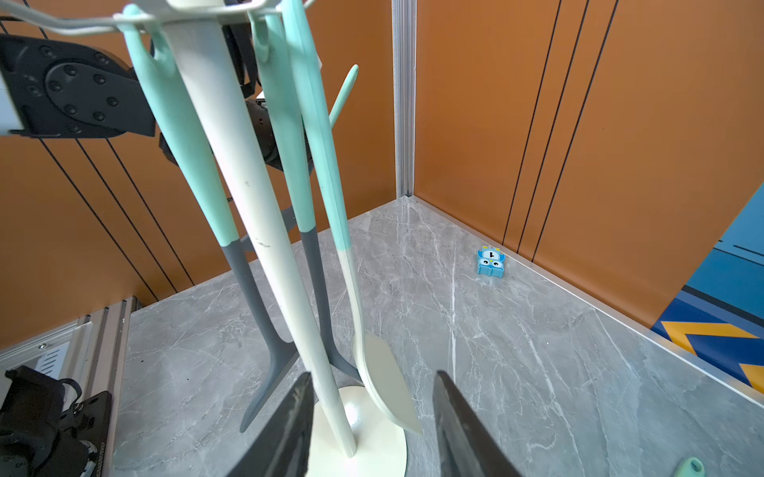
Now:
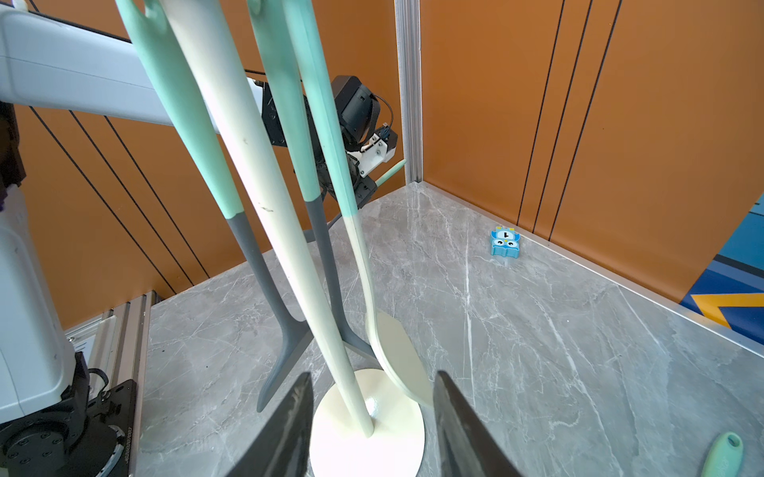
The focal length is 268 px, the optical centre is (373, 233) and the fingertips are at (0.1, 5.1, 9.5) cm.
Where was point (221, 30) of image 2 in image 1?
[231, 84]
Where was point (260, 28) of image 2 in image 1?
[266, 73]
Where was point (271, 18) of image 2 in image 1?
[278, 68]
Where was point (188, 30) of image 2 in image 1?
[200, 85]
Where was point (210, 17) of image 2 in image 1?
[221, 74]
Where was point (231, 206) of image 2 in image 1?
[226, 235]
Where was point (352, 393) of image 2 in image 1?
[336, 411]
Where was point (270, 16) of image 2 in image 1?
[277, 67]
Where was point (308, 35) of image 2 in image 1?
[313, 90]
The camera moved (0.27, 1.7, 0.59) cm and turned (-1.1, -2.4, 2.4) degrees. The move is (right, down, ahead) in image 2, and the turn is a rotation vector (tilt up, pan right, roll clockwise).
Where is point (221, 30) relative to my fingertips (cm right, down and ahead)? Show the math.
Match in image 1: (231, 84)
Lens distortion: small
With the camera's turn undone = (231, 84) rotated by (1.1, 2.4, -2.4) degrees = (238, 86)
Disparity in y = 86 - 30 = 56 px
Pixels from centre = 86 - 233 = -147 px
Depth = (focal length * move down - pixels from centre * move ahead) / disparity = (268 * 1.7 - (-147) * 0.59) / 56 = (455.6 - (-86.73)) / 56 = 542.33 / 56 = 9.7 cm
Right of the camera: about -5.5 cm
Down from the camera: about -6.9 cm
Offset = (right, down, depth) - fingertips = (-5.5, -6.9, 9.7) - (0.1, 5.1, 9.5) = (-5.6, -12.0, 0.2) cm
Between the fingers? no
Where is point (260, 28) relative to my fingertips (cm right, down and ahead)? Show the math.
Match in image 1: (266, 73)
Lens distortion: small
With the camera's turn undone = (266, 73) rotated by (1.1, 2.4, -2.4) degrees = (271, 73)
Disparity in y = 73 - 28 = 45 px
Pixels from centre = 73 - 233 = -160 px
Depth = (focal length * move down - pixels from centre * move ahead) / disparity = (268 * 1.7 - (-160) * 0.59) / 45 = (455.6 - (-94.4)) / 45 = 550 / 45 = 12.2 cm
Right of the camera: about -5.2 cm
Down from the camera: about -8.7 cm
Offset = (right, down, depth) - fingertips = (-5.2, -8.7, 12.2) - (0.1, 5.1, 9.5) = (-5.3, -13.8, 2.7) cm
Between the fingers? no
